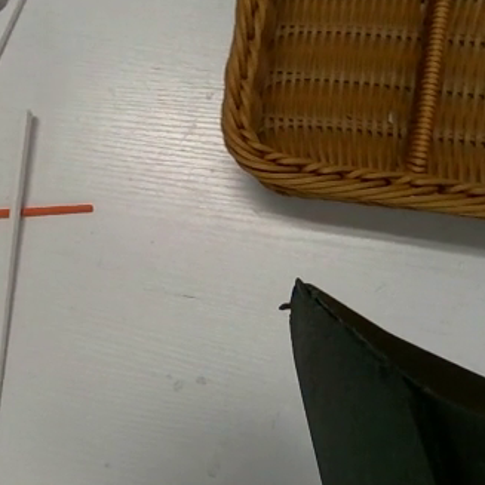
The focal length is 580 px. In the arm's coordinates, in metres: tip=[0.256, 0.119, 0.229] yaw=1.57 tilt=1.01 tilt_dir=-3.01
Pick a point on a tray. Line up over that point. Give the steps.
Tray: pixel (432, 51)
Going straight down, the gripper lands at: (221, 295)
Offset right in the image ~ 0.114 m
Offset up in the image ~ 0.122 m
Image right, in the arm's axes = (cos(yaw), sin(yaw)) = (cos(1.57), sin(1.57)) = (0.001, 1.000)
Image up, in the arm's axes = (-sin(yaw), cos(yaw)) = (-1.000, 0.001)
Move = offset right * image right + offset up * image up = 0.114 * (0.001, 1.000) + 0.122 * (-1.000, 0.001) = (-0.122, 0.114) m
New position = tip + move = (0.256, 0.119) + (-0.122, 0.114) = (0.134, 0.233) m
Distance to move = sqrt((-0.122)**2 + 0.114**2) = 0.167 m
Lined up before moving (within 0.02 m)? 0.167 >= 0.02, so no
